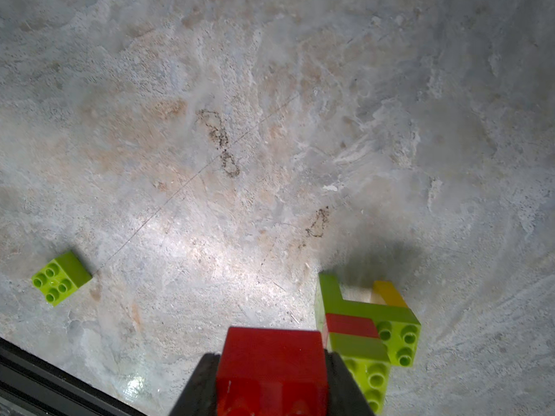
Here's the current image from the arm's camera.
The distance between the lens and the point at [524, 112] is 215 millimetres.
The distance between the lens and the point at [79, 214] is 244 millimetres.
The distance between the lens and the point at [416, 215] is 234 millimetres.
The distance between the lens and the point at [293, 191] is 232 millimetres.
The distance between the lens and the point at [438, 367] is 267 millimetres.
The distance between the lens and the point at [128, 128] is 225 millimetres.
